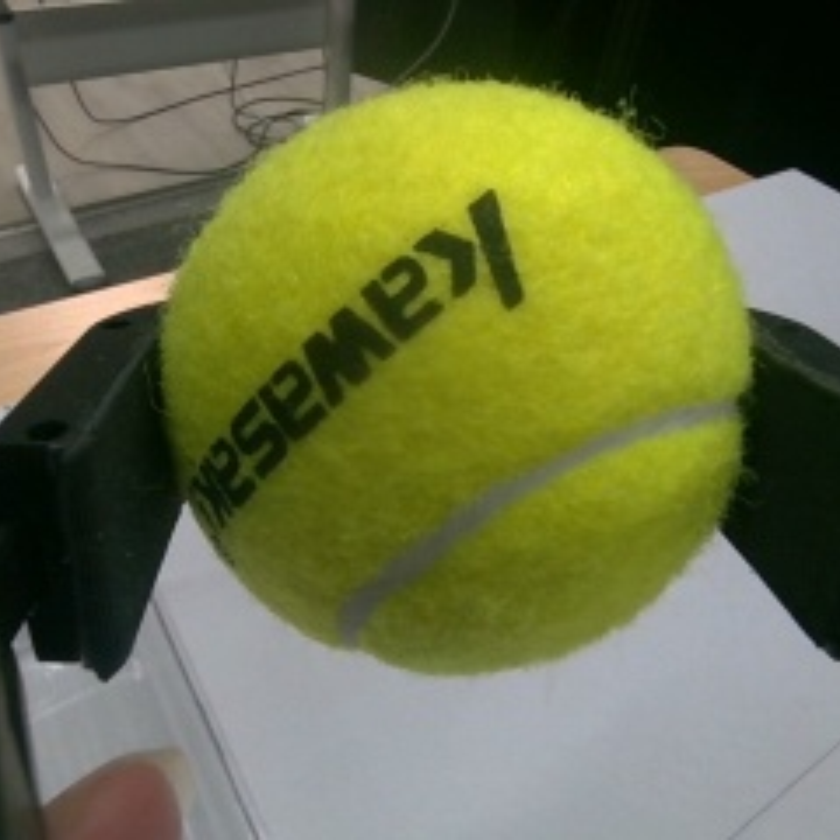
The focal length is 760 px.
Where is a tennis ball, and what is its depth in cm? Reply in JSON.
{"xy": [456, 365], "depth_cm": 7.3}
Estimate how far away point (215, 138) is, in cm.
214.4
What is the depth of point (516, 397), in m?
0.074
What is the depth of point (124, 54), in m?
1.588
